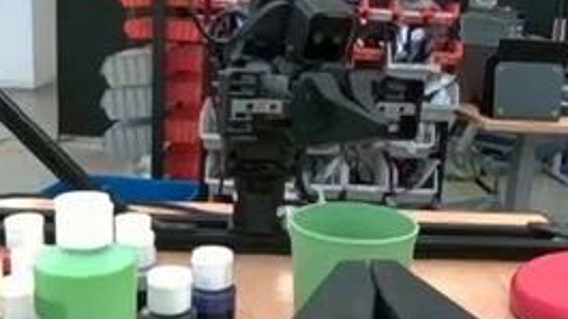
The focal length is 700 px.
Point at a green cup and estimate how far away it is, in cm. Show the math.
Location: (344, 242)
Endpoints: (293, 257), (415, 245)
Apparent size = √((415 − 293)² + (257 − 245)²) = 123 px
Physical size ≈ 7.7 cm
Distance from the camera = focal length × physical size / apparent size = 700 × 7.7 / 123 = 43.8 cm
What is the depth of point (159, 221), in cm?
74.6
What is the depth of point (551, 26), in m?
4.853
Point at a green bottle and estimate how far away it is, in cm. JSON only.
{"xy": [86, 268], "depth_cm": 32.4}
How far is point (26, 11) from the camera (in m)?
5.070
